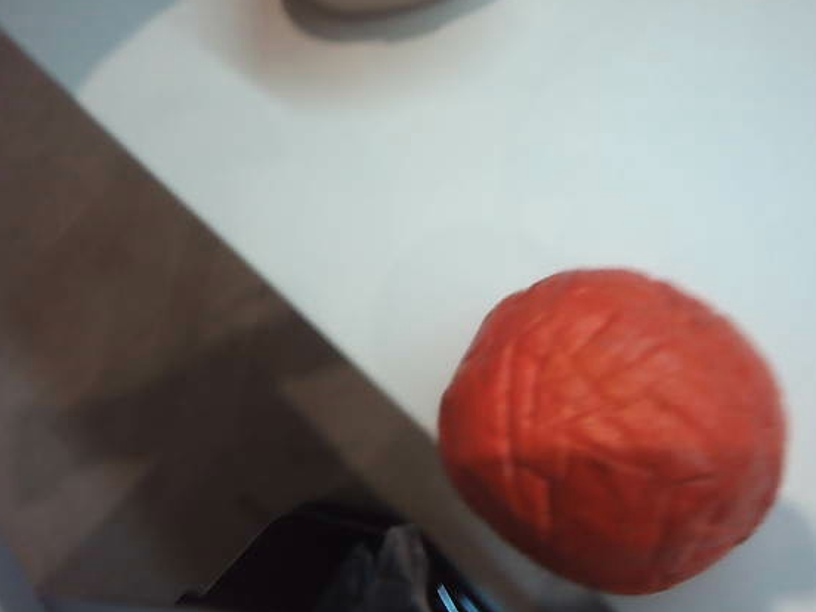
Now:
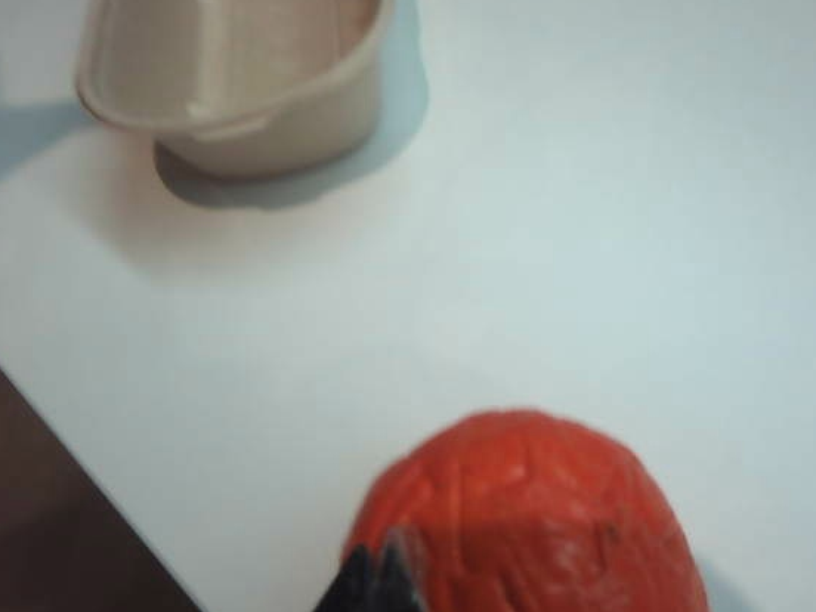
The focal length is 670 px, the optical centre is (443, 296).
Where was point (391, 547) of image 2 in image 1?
on the gripper
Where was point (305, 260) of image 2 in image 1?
[423, 88]
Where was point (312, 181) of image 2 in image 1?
[429, 14]
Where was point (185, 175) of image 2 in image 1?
[310, 11]
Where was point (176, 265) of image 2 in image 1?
[306, 93]
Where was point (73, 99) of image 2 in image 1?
out of view
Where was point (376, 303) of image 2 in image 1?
[490, 126]
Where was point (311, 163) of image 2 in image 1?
out of view
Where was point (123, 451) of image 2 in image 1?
[269, 248]
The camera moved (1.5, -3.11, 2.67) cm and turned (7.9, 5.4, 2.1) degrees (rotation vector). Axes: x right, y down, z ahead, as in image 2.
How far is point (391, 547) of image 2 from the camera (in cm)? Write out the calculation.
In image 1: it moves with the camera, so can't triangulate
Depth ≈ 9.0 cm
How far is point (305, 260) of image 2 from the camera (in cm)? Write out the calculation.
In image 1: (423, 88)
Lens distortion: small
Corrected for the turn = (423, 88) rotated by (-7.9, -5.4, -2.1) degrees = (355, 187)
Disparity in y = 187 − 260 = -73 px
Pixels from centre = 187 − 296 = -109 px
Depth = (focal length × move down − pixels from centre × move ahead) / disparity = (670 × (-3.11) − (-109) × 2.67) / (-73) = (-2083.7 − (-291.03)) / (-73) = -1792.67 / (-73) = 24.6 cm
